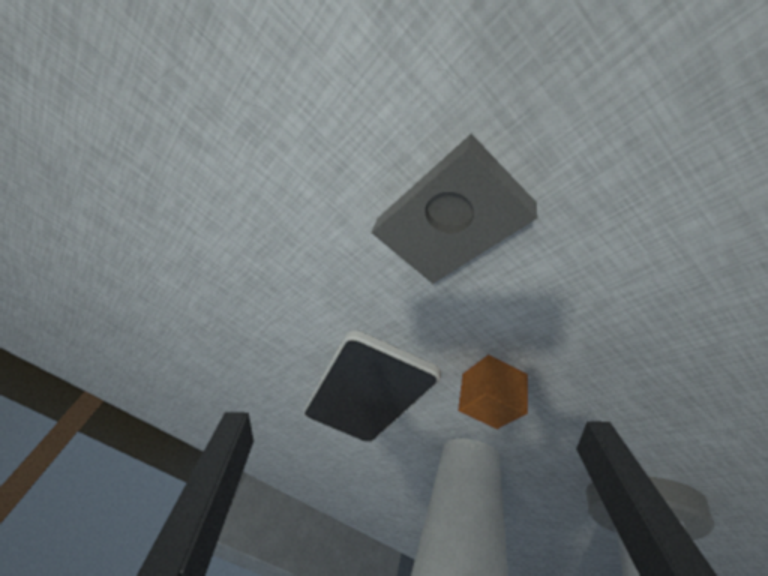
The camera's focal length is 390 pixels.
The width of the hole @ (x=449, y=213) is 22 millimeters.
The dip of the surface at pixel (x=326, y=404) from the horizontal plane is 0°.
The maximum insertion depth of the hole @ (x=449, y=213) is 6 millimeters.
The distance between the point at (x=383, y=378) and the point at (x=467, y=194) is 172 millimeters.
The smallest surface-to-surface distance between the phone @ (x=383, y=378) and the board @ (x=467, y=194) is 81 millimeters.
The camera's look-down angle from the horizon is 43°.
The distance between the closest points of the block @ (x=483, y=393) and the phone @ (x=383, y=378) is 15 millimeters.
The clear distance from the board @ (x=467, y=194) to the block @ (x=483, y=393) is 77 millimeters.
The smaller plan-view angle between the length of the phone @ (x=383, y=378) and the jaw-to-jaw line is 70°.
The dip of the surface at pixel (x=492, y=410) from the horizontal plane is 0°.
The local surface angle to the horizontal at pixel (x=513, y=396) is 89°.
